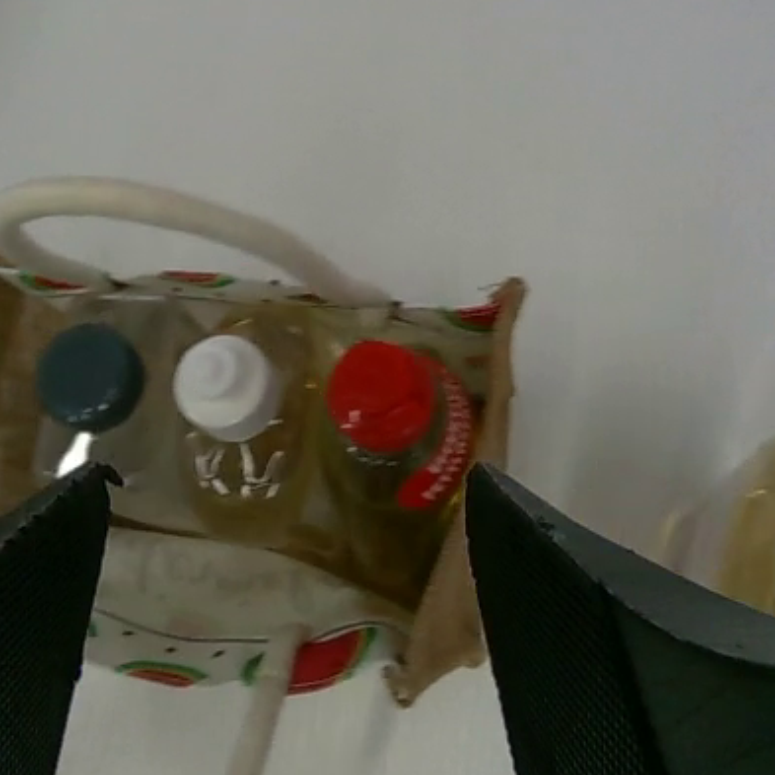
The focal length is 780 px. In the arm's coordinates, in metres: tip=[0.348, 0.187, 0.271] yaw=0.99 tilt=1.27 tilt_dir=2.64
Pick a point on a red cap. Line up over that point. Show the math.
Red cap: at (379, 393)
Where the gripper would land: (377, 573)
Offset right in the picture ≈ 0.013 m
Offset up in the picture ≈ 0.035 m
Picture right, in the arm's axes = (cos(yaw), sin(yaw)) = (cos(0.99), sin(0.99)) = (0.549, 0.836)
Picture up, in the arm's axes = (-sin(yaw), cos(yaw)) = (-0.836, 0.549)
Move = offset right × picture right + offset up × picture up = 0.013 × (0.549, 0.836) + 0.035 × (-0.836, 0.549) = (-0.022, 0.030) m
New position = tip + move = (0.348, 0.187) + (-0.022, 0.030) = (0.326, 0.217) m
Length of the move = √((-0.022)² + 0.030²) = 0.037 m
Lined up to begin with (within 0.02 m)? 0.037 ≥ 0.02, so no
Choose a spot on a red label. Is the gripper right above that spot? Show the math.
Red label: at (436, 478)
Where the gripper would land: (377, 573)
Offset right in the picture ≈ 0.025 m
Offset up in the picture ≈ 0.021 m
Picture right, in the arm's axes = (cos(yaw), sin(yaw)) = (cos(0.99), sin(0.99)) = (0.549, 0.836)
Picture up, in the arm's axes = (-sin(yaw), cos(yaw)) = (-0.836, 0.549)
Move = offset right × picture right + offset up × picture up = 0.025 × (0.549, 0.836) + 0.021 × (-0.836, 0.549) = (-0.004, 0.032) m
New position = tip + move = (0.348, 0.187) + (-0.004, 0.032) = (0.344, 0.219) m
Length of the move = √((-0.004)² + 0.032²) = 0.032 m
Lined up (within 0.02 m)? 0.032 ≥ 0.02, so no
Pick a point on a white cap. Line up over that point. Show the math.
White cap: at (227, 389)
Where the gripper would land: (377, 573)
Offset right in the picture ≈ -0.035 m
Offset up in the picture ≈ 0.045 m
Picture right, in the arm's axes = (cos(yaw), sin(yaw)) = (cos(0.99), sin(0.99)) = (0.549, 0.836)
Picture up, in the arm's axes = (-sin(yaw), cos(yaw)) = (-0.836, 0.549)
Move = offset right × picture right + offset up × picture up = -0.035 × (0.549, 0.836) + 0.045 × (-0.836, 0.549) = (-0.057, -0.005) m
New position = tip + move = (0.348, 0.187) + (-0.057, -0.005) = (0.291, 0.182) m
Length of the move = √((-0.057)² + (-0.005)²) = 0.057 m
Lined up to begin with (within 0.02 m)? 0.057 ≥ 0.02, so no
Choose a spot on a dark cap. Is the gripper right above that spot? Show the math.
Dark cap: at (91, 375)
Where the gripper would land: (377, 573)
Offset right in the picture ≈ -0.085 m
Offset up in the picture ≈ 0.057 m
Picture right, in the arm's axes = (cos(yaw), sin(yaw)) = (cos(0.99), sin(0.99)) = (0.549, 0.836)
Picture up, in the arm's axes = (-sin(yaw), cos(yaw)) = (-0.836, 0.549)
Move = offset right × picture right + offset up × picture up = -0.085 × (0.549, 0.836) + 0.057 × (-0.836, 0.549) = (-0.094, -0.040) m
New position = tip + move = (0.348, 0.187) + (-0.094, -0.040) = (0.254, 0.147) m
Length of the move = √((-0.094)² + (-0.040)²) = 0.102 m
Lined up (within 0.02 m)? 0.102 ≥ 0.02, so no
